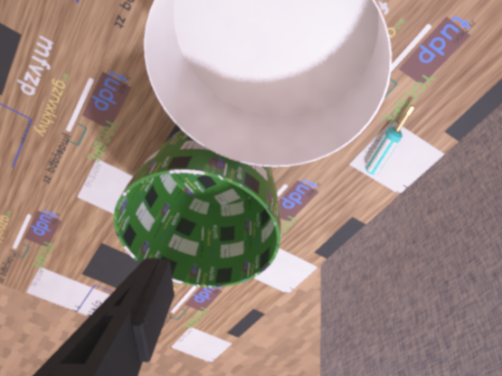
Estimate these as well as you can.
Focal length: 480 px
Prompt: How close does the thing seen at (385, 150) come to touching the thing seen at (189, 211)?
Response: 11.0 centimeters

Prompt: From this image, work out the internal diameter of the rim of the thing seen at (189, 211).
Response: 16.7 centimeters

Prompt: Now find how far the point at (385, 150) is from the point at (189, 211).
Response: 25.9 centimeters

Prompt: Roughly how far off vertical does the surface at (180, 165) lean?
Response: 0 deg

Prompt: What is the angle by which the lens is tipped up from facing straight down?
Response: 41 deg

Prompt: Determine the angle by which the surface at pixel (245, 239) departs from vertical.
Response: 11 deg

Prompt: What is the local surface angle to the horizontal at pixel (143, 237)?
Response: 84 deg

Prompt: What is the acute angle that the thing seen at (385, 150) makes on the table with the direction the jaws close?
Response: 68 deg

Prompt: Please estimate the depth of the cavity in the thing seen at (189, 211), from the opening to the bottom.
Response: 11.4 centimeters

